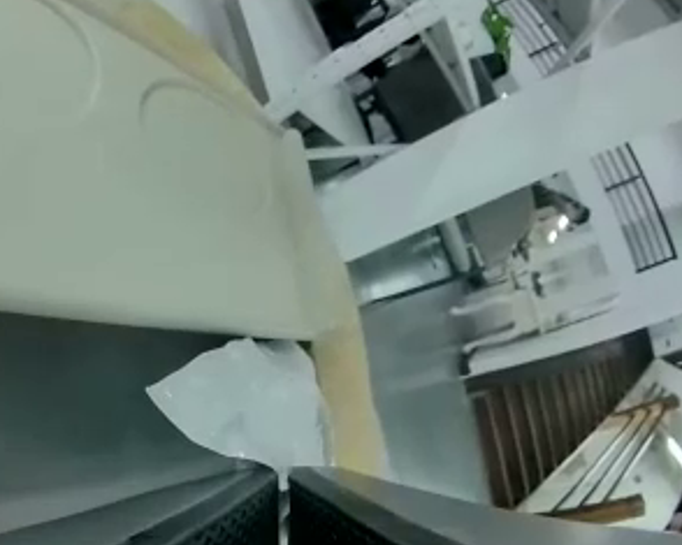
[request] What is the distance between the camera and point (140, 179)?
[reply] approx. 0.12 meters
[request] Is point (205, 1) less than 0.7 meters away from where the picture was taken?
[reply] no
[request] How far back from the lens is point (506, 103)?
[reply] approx. 0.99 meters
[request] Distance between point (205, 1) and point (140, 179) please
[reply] approx. 2.07 meters
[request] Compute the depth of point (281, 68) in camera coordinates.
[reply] approx. 0.87 meters
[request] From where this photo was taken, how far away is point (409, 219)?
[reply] approx. 1.22 meters
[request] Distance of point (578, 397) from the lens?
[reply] approx. 3.55 meters
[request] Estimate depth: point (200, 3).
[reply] approx. 1.47 meters
